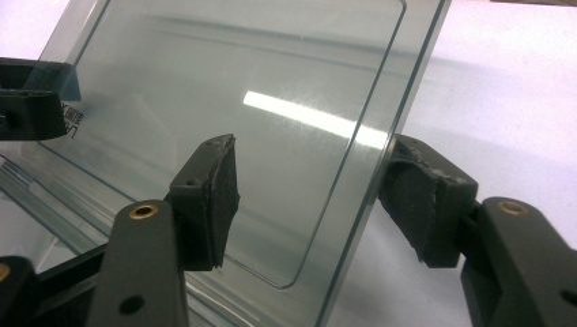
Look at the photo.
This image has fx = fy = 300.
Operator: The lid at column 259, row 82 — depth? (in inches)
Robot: Somewhere near 6.3 in.
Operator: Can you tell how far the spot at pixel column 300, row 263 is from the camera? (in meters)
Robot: It's 0.103 m away.
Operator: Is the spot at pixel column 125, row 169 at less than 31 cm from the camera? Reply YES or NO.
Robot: YES
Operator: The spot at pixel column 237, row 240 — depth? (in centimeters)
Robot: Roughly 12.1 cm from the viewpoint.
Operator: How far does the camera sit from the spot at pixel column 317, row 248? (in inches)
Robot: It's about 4.0 in away.
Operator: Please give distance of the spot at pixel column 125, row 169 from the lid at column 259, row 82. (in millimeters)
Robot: It comes to 92 mm.
